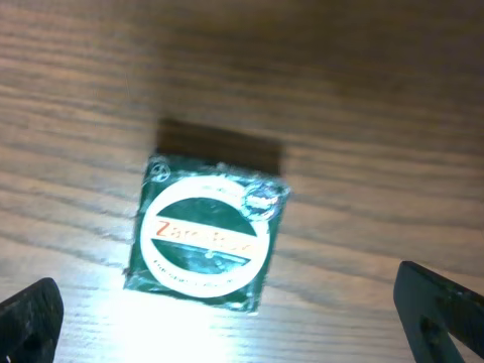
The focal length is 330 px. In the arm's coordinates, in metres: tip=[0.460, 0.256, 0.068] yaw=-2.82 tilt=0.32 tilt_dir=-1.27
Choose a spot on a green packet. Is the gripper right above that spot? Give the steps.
Green packet: pixel (209, 216)
Spot straight below the gripper: (218, 249)
Error right in the picture ~ -0.005 m
Error up in the picture ~ 0.014 m
Picture right, in the arm's axes = (cos(yaw), sin(yaw)) = (cos(-2.82), sin(-2.82)) = (-0.949, -0.316)
Picture up, in the arm's axes = (-sin(yaw), cos(yaw)) = (0.316, -0.949)
Move = error right * picture right + error up * picture up = -0.005 * (-0.949, -0.316) + 0.014 * (0.316, -0.949) = (0.009, -0.012) m
New position = tip + move = (0.460, 0.256) + (0.009, -0.012) = (0.469, 0.244) m
Length of the move = sqrt(0.009**2 + (-0.012)**2) = 0.015 m
Lined up (within 0.02 m)? 0.015 < 0.02, so yes
